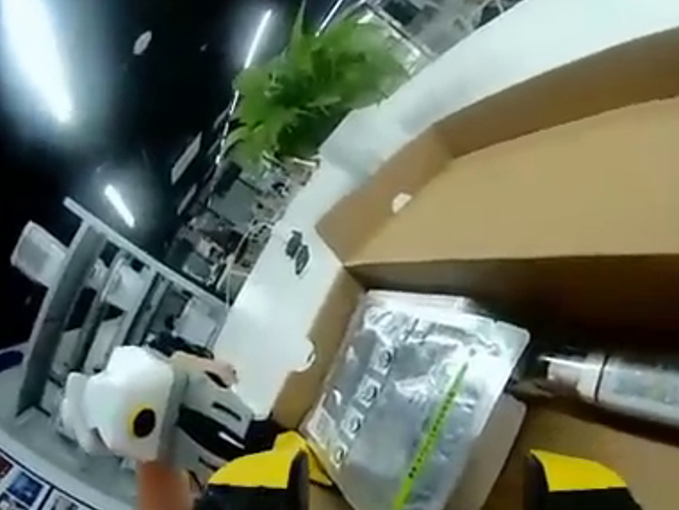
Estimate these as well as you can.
**Is pixel x=130, y=56 more than 400 cm from where the picture was taken? Return JSON.**
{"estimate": false}

**Is pixel x=337, y=382 more than 60 cm from where the picture was taken? Return JSON.**
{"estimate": false}

**Is the green plant at x=312, y=86 more than 100 cm from where the picture was taken? Return JSON.**
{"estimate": false}

**Is pixel x=392, y=225 more than 40 cm from where the picture was taken? Return JSON.**
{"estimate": false}

**Is the pouch at x=410, y=416 more than 8 cm from where the picture was taken? Return JSON.**
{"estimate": true}

**Is the metal bottle at x=678, y=394 more than 6 cm from where the picture was taken? Return JSON.**
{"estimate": true}

**Pixel x=567, y=100 — depth? (in centimetres) Return JSON.**
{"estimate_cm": 21.3}

**Figure out the depth difference between pixel x=553, y=421 and the closer pixel x=640, y=327
(in centimetres) Return JSON.**
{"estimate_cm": 5.0}

